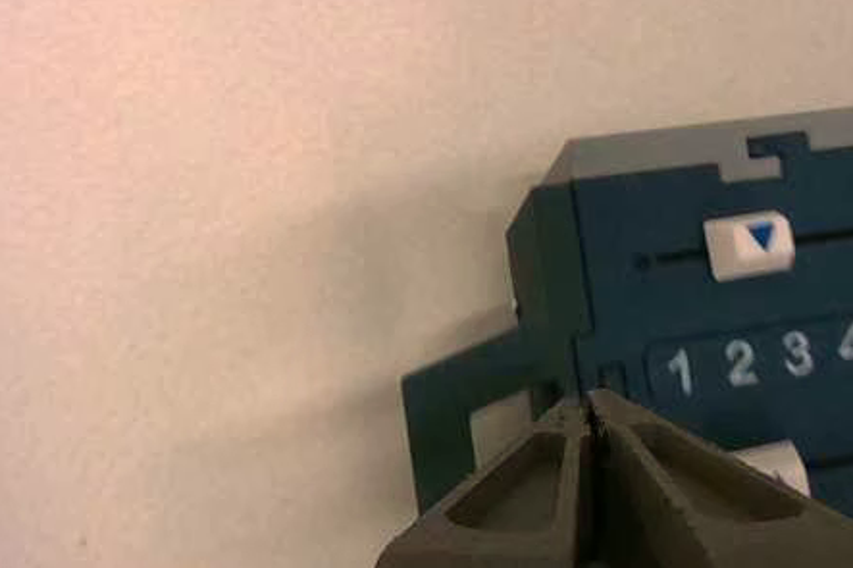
Q1. How wide is the top slider from the gripper's point of view (centimeters)?
A1. 2.0 centimetres

Q2. At what distance from the camera does the top slider appear (centimeters)?
A2. 19.2 centimetres

